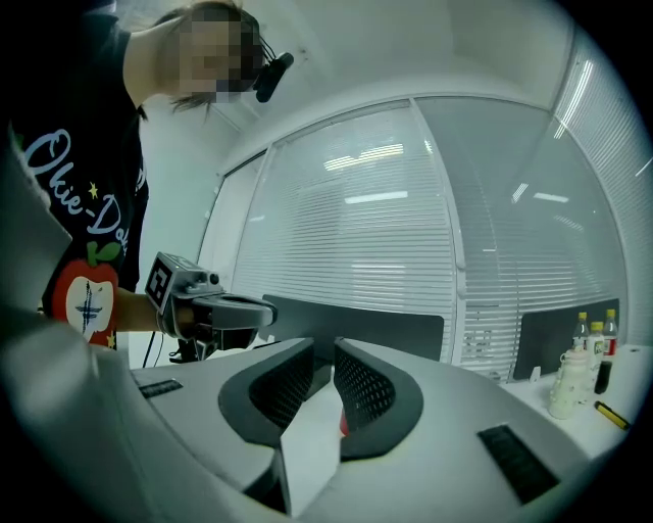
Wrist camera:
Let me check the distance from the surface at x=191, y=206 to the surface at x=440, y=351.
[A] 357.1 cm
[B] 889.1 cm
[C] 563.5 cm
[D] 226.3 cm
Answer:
[D] 226.3 cm
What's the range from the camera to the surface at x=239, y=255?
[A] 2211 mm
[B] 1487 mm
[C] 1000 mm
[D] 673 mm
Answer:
[C] 1000 mm
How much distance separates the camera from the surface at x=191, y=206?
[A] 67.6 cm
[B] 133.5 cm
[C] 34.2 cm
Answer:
[B] 133.5 cm
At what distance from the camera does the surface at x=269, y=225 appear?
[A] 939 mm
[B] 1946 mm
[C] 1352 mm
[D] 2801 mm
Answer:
[A] 939 mm
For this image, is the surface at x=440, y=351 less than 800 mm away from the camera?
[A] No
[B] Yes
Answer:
[B] Yes
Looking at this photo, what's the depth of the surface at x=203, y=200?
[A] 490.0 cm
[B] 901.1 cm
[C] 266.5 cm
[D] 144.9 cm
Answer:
[D] 144.9 cm
